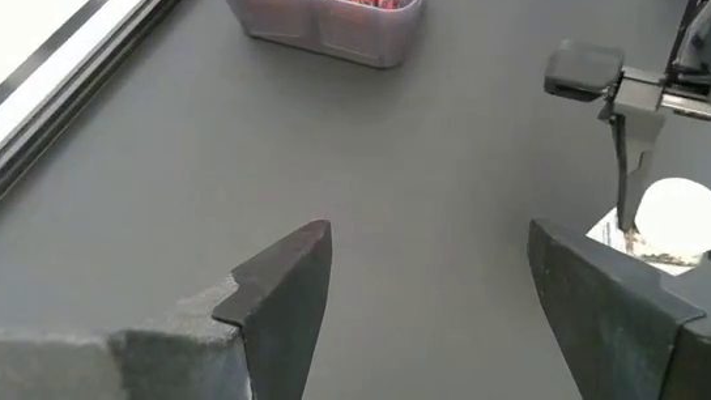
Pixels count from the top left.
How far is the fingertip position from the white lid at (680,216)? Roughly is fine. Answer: Roughly 21 cm.
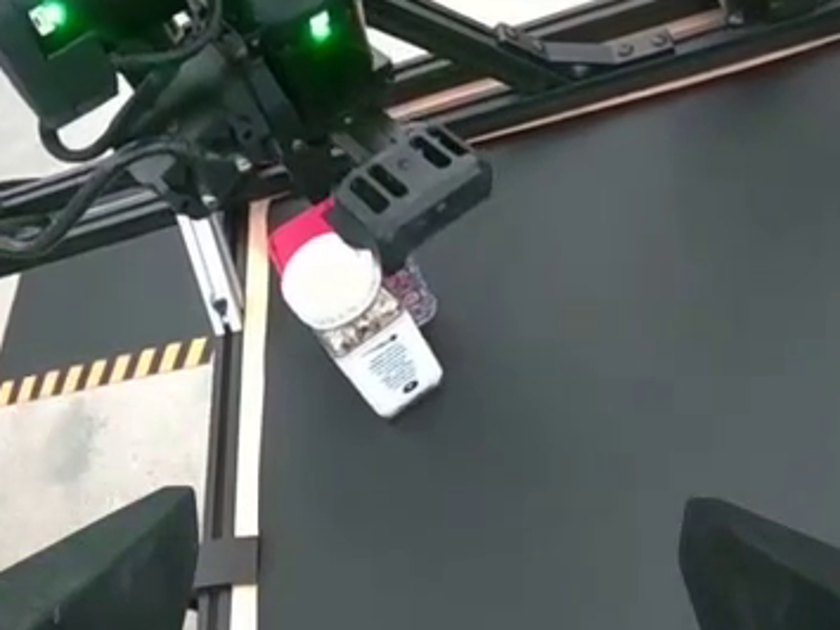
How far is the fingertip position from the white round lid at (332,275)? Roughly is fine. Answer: Roughly 25 cm.
